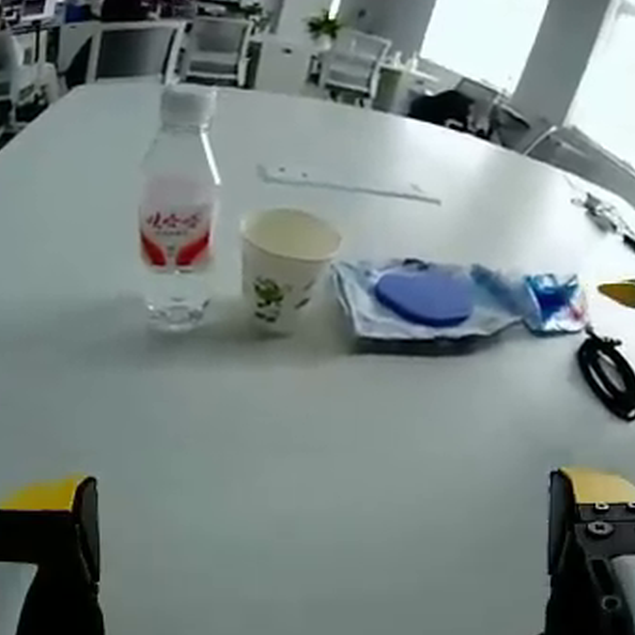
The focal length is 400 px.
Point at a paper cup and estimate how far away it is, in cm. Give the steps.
Location: (292, 243)
Edges: (250, 309), (303, 210)
Size in the image = √((303 - 250)² + (309 - 210)²) = 112 px
True size ≈ 8.8 cm
Depth = focal length × true size / size in the image = 400 × 8.8 / 112 = 31.4 cm
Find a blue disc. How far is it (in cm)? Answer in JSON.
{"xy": [425, 297], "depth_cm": 37.8}
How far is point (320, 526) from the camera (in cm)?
20.9
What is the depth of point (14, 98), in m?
1.765
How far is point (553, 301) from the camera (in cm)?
42.7
